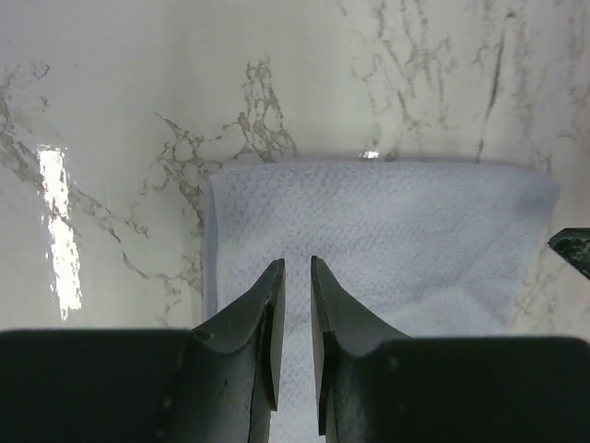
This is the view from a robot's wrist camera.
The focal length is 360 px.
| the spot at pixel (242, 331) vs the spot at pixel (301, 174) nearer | the spot at pixel (242, 331) |
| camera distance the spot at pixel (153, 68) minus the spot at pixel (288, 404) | -0.083 m |
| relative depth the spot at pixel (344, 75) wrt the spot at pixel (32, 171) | 0.041 m |
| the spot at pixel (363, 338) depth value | 0.074 m |
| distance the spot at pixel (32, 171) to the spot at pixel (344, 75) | 0.147 m |
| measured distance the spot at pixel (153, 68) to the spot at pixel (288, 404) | 0.207 m |
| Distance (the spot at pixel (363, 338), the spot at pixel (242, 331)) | 0.026 m |
